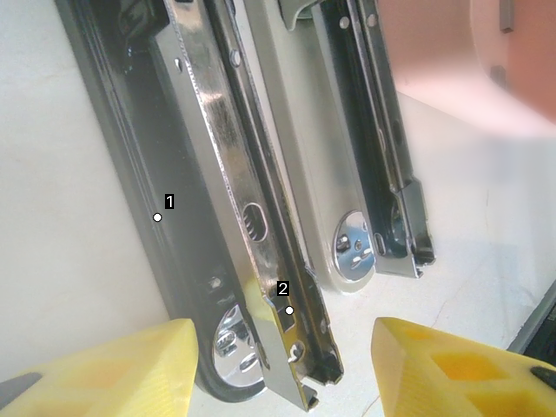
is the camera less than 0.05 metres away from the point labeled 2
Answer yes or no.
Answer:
no
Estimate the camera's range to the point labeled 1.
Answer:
0.089 metres
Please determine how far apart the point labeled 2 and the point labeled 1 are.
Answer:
0.042 metres
